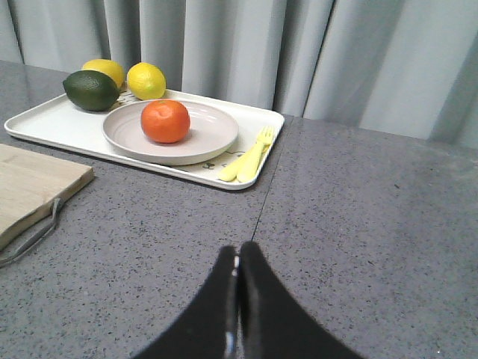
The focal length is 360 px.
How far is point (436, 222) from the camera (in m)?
0.435
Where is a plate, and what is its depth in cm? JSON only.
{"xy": [213, 132], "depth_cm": 58.7}
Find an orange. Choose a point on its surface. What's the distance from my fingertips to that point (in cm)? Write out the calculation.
Where the fingertips would meet: at (243, 271), depth ≈ 11.7 cm
Orange: at (165, 117), depth ≈ 50.7 cm
Forward = object depth − fingertip depth = 50.7 − 11.7 = 39.0 cm
Right of the fingertips ≈ -10.6 cm
Down from the fingertips ≈ -10.6 cm
Straight-line distance = √(forward² + right² + down²) = √(39.0² + (-10.6)² + (-10.6)²) = 41.8 cm
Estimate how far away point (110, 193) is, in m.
0.434
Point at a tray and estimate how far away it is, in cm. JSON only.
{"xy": [55, 123], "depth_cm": 58.3}
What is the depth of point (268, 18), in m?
0.596
